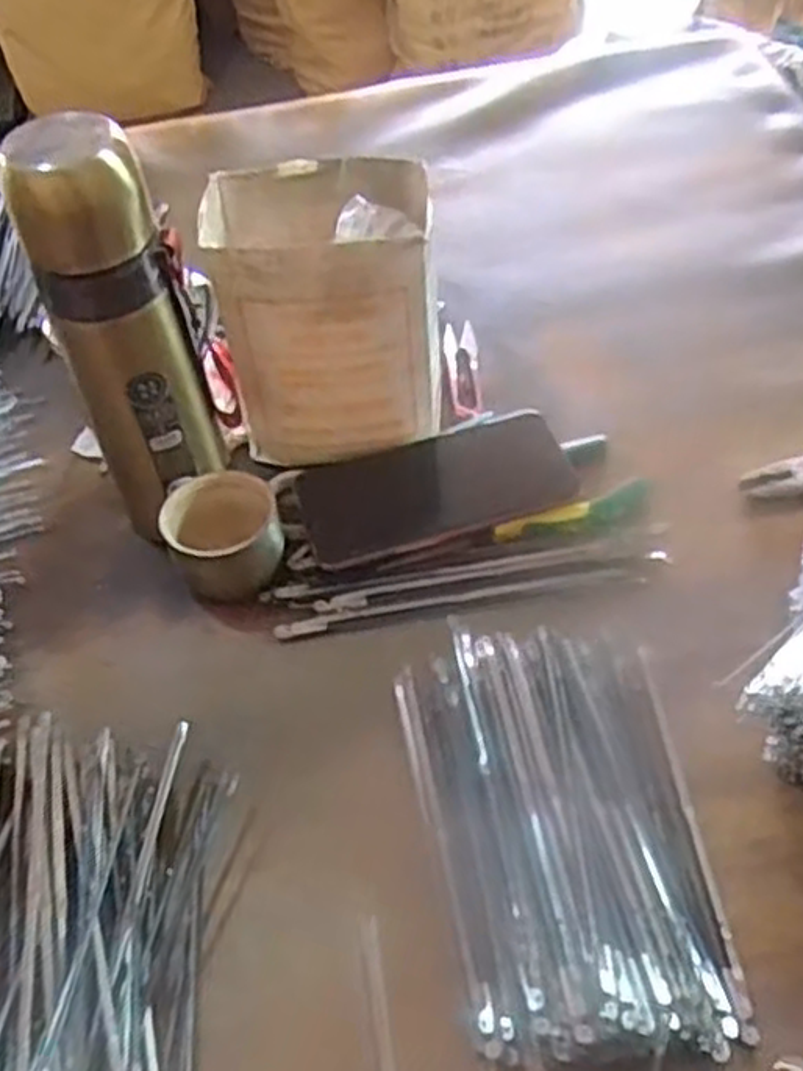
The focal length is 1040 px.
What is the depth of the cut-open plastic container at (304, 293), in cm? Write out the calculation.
Endpoints: (324, 158), (322, 463)
Actual span ≈ 17.7 cm
Span in the image = sqrt((324 - 322)^2 + (463 - 158)^2) = 305 px
Depth = focal length * actual span / span in the image = 1040 * 17.7 / 305 = 60.4 cm
